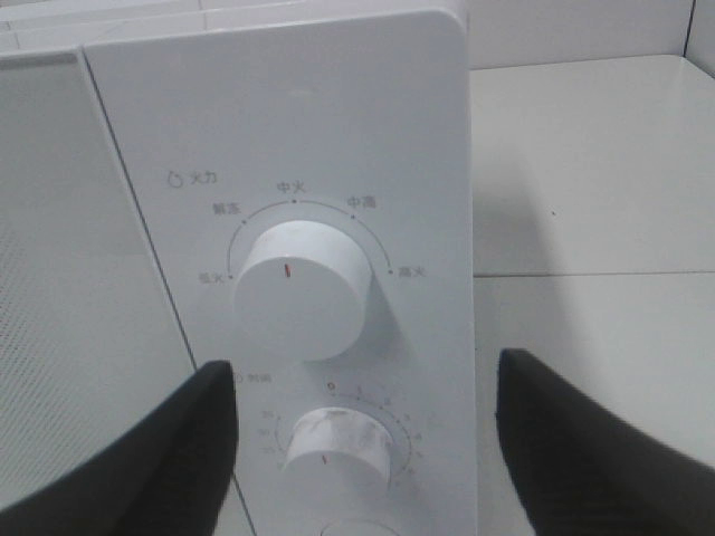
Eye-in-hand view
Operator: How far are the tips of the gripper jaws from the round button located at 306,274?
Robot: 3.4 centimetres
